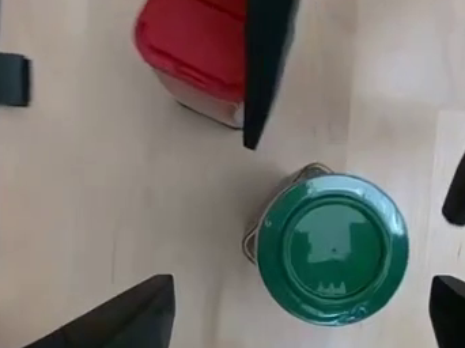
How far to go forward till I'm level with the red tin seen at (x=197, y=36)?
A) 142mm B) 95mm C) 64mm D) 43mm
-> C)
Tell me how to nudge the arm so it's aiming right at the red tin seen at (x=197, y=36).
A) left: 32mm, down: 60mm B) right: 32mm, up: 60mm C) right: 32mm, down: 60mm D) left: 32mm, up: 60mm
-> D)
